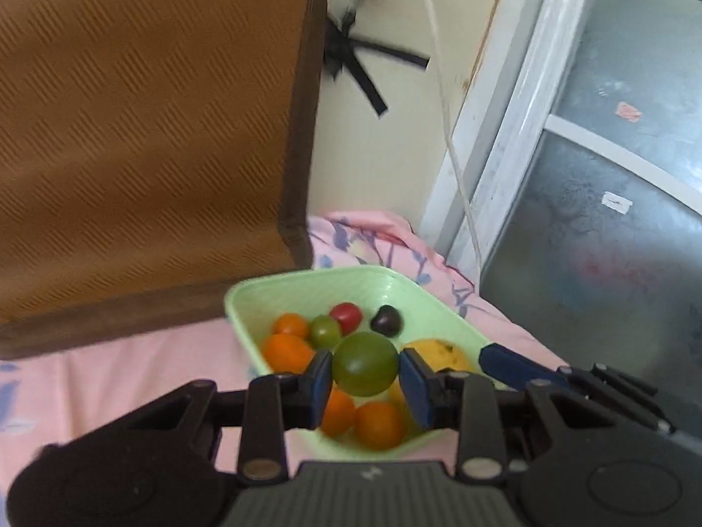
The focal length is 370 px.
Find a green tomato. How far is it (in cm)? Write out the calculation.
Position in the image: (363, 359)
Endpoints: (364, 331), (364, 396)
Size in pixels = 396 - 331 = 65 px
Physical size: about 2.7 cm
Distance = focal length * physical size / size in pixels = 370 * 2.7 / 65 = 15.4 cm
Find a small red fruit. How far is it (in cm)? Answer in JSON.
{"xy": [347, 314], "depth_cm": 31.6}
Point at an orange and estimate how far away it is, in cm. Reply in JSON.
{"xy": [380, 429], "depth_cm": 19.2}
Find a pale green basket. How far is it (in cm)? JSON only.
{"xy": [255, 302], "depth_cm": 27.5}
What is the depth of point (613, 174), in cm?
39.3
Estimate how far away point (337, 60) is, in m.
0.355
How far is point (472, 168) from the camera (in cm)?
54.0
